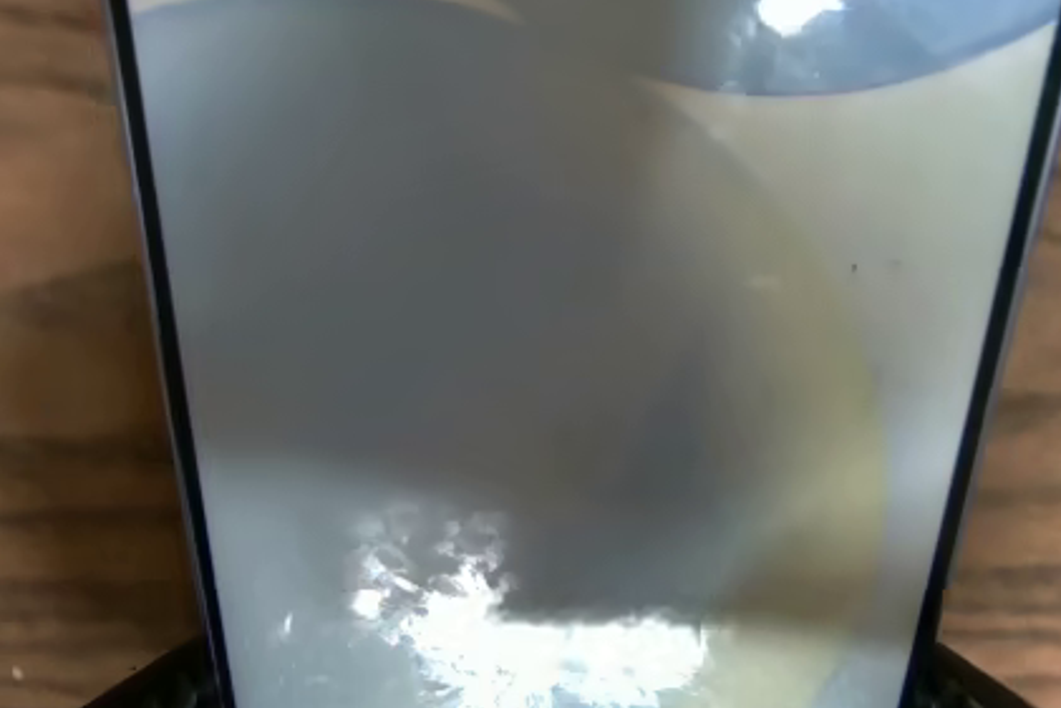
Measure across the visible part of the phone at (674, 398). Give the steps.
Actual size ≈ 7.5 cm
Endpoints: (170, 398), (989, 398)
Size in the image = 989 − 170 = 819 px
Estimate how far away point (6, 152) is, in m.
0.074
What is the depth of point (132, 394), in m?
0.083
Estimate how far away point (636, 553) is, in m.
0.079
